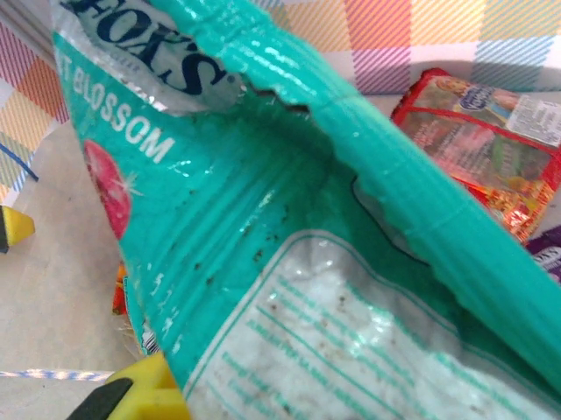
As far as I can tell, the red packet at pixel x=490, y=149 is 42 centimeters from the camera.
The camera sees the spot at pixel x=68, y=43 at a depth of 7 centimeters.
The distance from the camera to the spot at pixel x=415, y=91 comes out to 50 centimeters.
